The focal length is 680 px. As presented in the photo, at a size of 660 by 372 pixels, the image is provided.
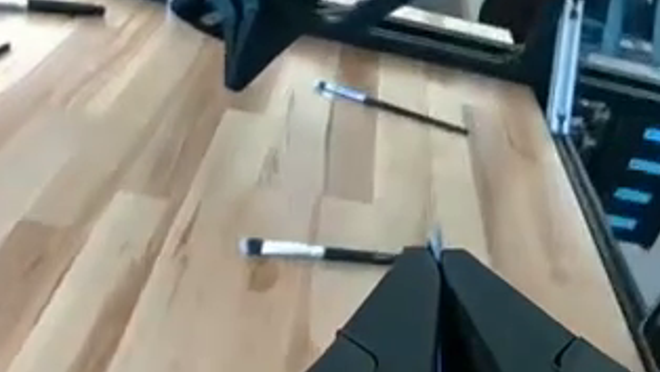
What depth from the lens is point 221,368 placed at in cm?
37.0

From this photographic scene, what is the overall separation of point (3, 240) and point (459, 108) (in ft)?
1.459

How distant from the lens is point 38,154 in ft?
1.621

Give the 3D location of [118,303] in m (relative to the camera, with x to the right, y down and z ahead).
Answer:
(-0.118, 0.066, 0.393)

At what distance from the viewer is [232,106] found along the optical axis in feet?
1.982

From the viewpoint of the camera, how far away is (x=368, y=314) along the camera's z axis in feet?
0.263

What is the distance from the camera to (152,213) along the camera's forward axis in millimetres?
466

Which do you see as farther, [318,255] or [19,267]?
[318,255]

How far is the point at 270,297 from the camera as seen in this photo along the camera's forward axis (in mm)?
420

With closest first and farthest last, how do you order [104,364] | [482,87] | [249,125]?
[104,364], [249,125], [482,87]

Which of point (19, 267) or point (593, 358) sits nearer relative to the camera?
point (593, 358)

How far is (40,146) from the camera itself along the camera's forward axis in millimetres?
501

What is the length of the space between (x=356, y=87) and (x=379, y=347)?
626 mm

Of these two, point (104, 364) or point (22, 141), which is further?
point (22, 141)

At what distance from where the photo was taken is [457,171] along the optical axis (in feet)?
1.933

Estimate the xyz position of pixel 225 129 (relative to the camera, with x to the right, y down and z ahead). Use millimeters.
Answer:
(-85, -47, 571)

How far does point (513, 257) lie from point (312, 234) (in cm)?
15.3

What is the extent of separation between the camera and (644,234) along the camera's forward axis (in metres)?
0.864

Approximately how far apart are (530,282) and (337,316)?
152 millimetres

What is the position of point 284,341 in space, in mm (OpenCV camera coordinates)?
(-25, 88, 393)

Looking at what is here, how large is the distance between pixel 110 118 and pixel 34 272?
0.179m

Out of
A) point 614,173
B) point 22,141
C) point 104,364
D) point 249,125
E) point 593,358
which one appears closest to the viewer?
point 593,358

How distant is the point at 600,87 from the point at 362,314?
770 mm
